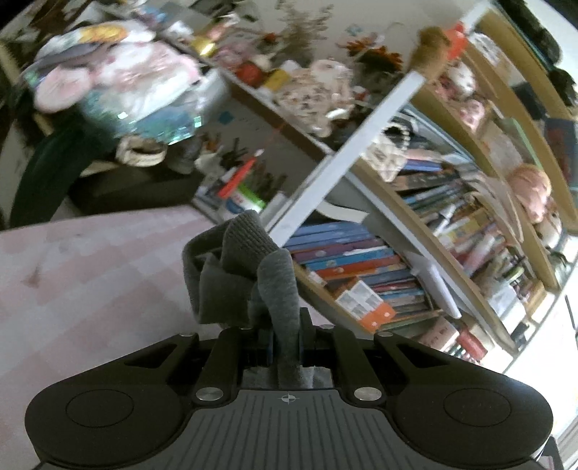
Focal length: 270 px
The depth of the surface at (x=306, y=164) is 0.84 m.
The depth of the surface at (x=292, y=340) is 0.11 m.
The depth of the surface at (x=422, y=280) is 0.67 m.
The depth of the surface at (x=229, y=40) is 0.57 m.
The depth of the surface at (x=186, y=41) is 0.54 m.
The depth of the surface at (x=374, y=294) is 0.64 m.
